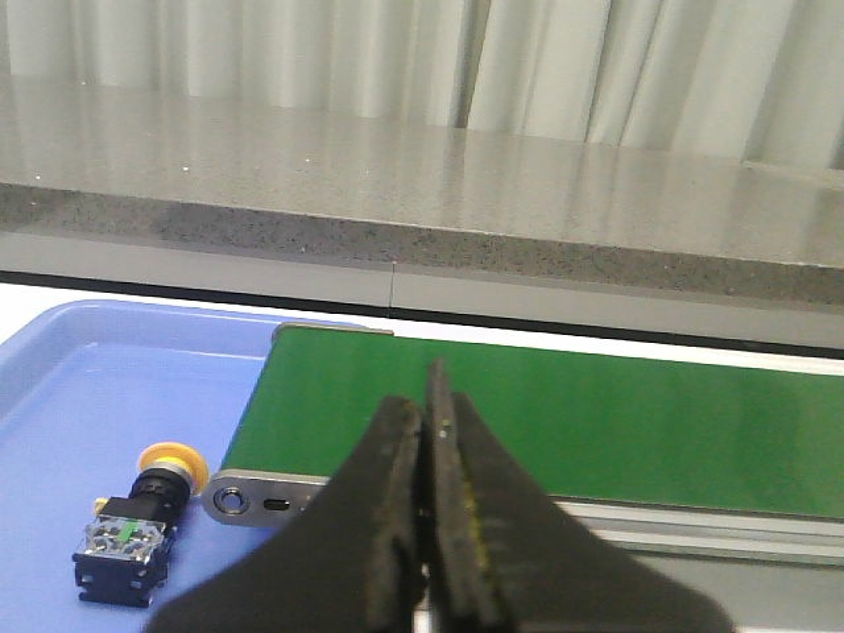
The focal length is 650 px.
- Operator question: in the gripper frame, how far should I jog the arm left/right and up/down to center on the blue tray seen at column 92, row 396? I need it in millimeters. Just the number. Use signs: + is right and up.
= [-220, -152]
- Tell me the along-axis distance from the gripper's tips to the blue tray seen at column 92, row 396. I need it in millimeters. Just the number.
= 298
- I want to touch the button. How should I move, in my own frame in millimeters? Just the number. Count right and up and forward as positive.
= [-133, -139, 159]
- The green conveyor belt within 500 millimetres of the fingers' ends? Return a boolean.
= True
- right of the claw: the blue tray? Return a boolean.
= False
